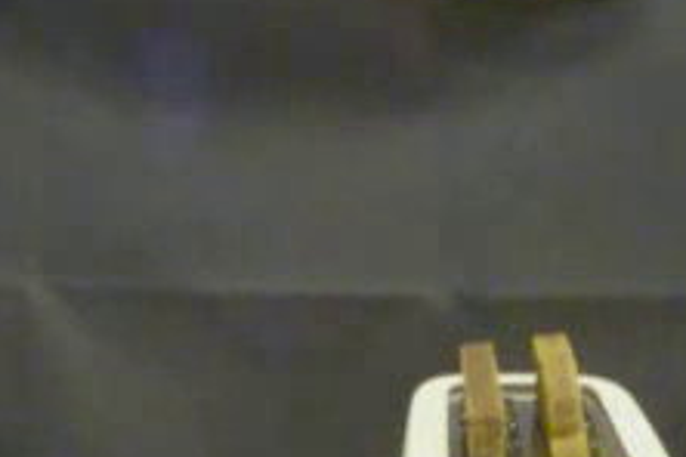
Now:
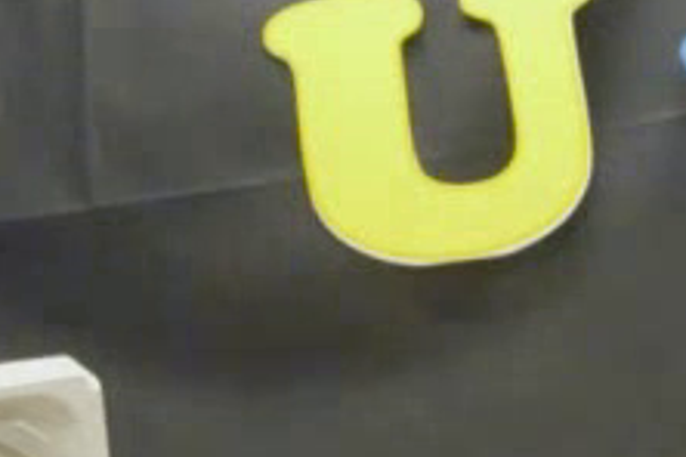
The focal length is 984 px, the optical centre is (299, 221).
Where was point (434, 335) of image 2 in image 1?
[448, 73]
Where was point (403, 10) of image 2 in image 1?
out of view
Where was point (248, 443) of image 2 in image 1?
[196, 176]
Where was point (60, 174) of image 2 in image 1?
out of view
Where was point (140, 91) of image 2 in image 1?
out of view
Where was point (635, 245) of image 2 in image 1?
out of view
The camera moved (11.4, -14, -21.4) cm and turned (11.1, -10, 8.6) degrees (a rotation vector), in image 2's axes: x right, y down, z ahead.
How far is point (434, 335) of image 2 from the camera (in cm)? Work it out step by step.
In image 1: (448, 73)
Lens distortion: too large to triangulate
Depth ~ 99.0 cm
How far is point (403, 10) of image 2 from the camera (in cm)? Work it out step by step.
In image 1: out of view, so can't triangulate
Depth ~ 103.5 cm
